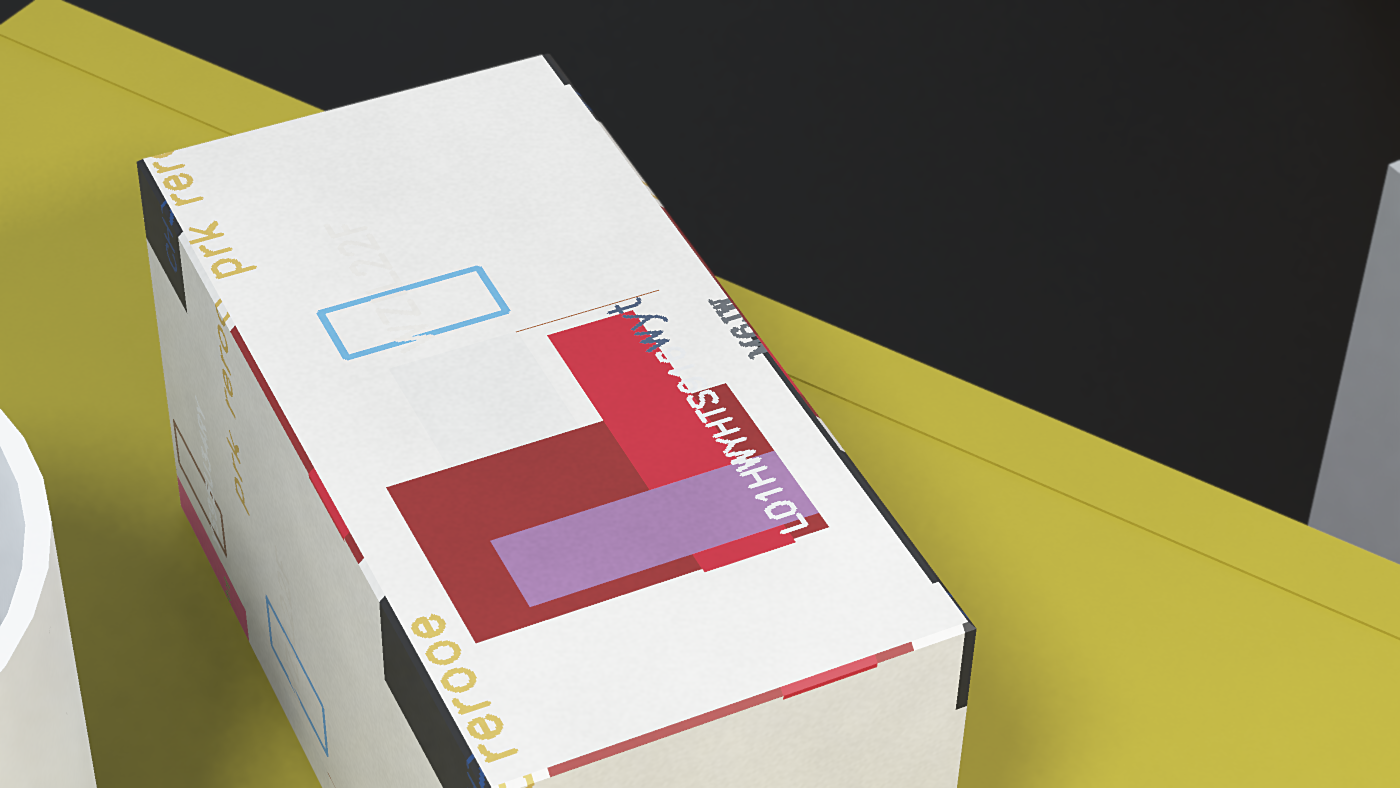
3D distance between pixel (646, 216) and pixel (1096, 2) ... 244.7 cm
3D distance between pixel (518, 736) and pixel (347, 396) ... 6.2 cm
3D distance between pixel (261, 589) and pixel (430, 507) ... 6.4 cm
